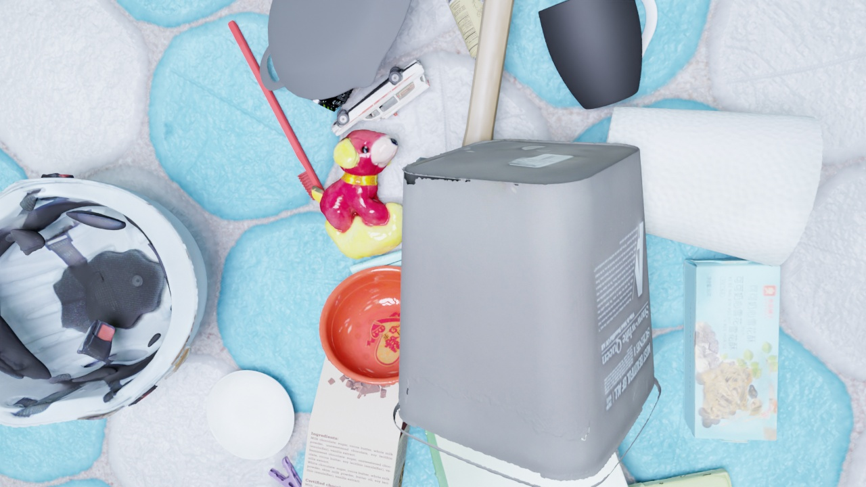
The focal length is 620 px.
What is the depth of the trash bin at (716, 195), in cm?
55.8
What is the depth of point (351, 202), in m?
0.61
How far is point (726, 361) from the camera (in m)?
0.57
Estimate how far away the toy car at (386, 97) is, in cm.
64.0
